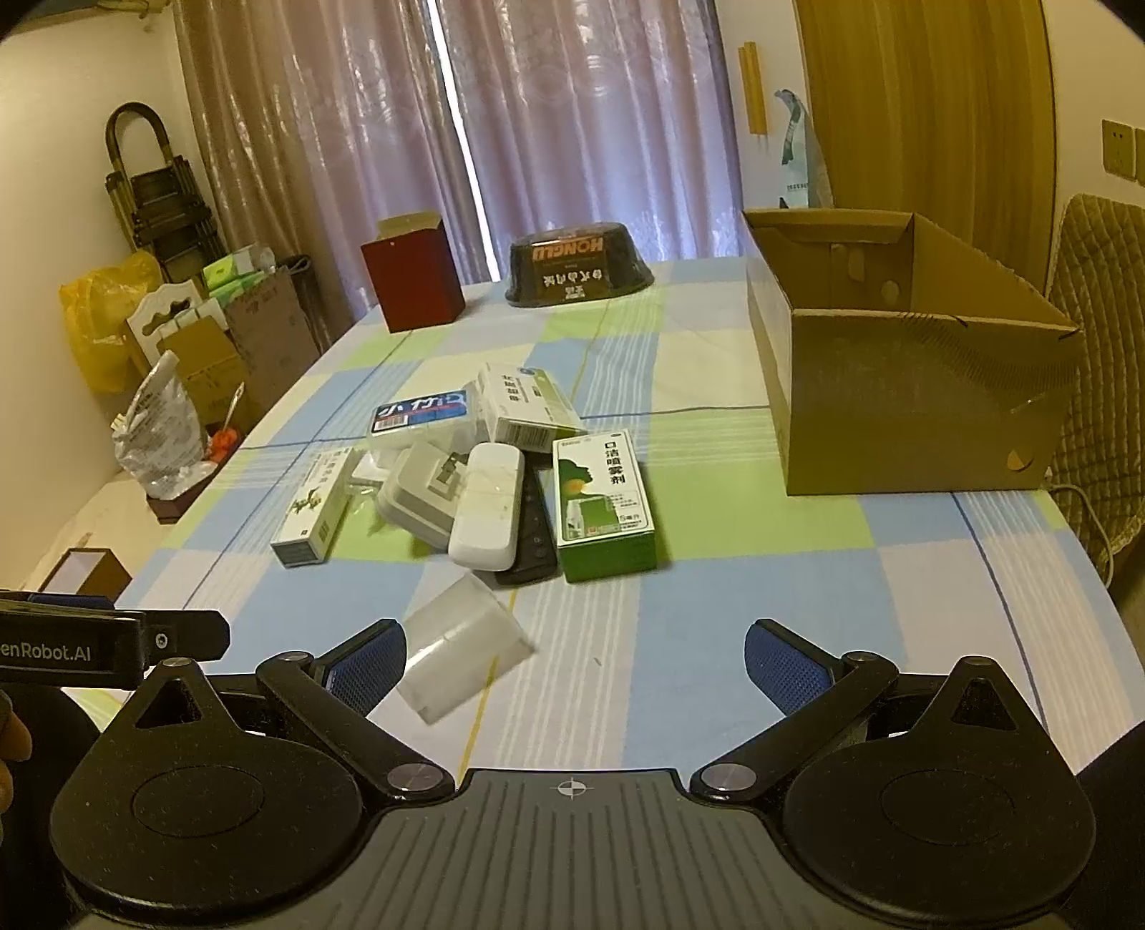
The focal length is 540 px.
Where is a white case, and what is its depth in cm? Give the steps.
Location: (487, 516)
Opposite edges: (457, 504), (519, 510)
Apparent span = sqrt((519 - 457)**2 + (510 - 504)**2) = 62 px
True span ~ 4.0 cm
Depth = focal length * true span / apparent span = 540 * 4.0 / 62 = 34.8 cm
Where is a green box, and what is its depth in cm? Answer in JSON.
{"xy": [605, 508], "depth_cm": 31.6}
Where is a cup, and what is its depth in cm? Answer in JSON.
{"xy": [462, 648], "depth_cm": 29.0}
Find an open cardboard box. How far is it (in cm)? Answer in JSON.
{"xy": [909, 401], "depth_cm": 27.2}
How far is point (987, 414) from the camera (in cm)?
26.0
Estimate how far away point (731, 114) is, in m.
1.182
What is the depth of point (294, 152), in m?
1.388
